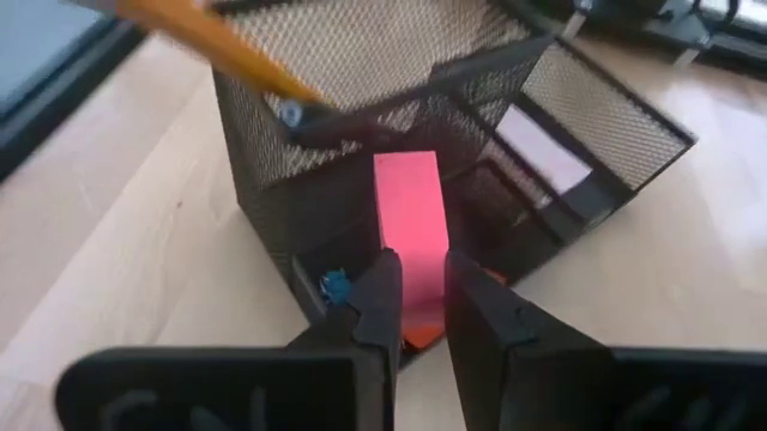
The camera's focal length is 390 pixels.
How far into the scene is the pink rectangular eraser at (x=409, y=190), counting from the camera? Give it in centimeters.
Estimated at 11.4 cm.
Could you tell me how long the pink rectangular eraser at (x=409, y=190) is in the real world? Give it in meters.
It's 0.050 m long.
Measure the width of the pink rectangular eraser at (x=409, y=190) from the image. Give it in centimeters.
Looks like 1.9 cm.
